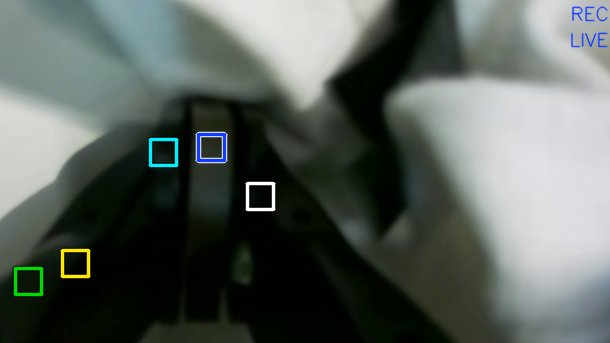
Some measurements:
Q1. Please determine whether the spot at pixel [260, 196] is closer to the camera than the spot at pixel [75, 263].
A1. no

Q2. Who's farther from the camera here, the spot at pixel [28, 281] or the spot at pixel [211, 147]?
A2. the spot at pixel [211, 147]

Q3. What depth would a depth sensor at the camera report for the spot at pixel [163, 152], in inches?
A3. around 3.7 inches

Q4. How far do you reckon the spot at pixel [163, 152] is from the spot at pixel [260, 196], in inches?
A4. around 0.8 inches

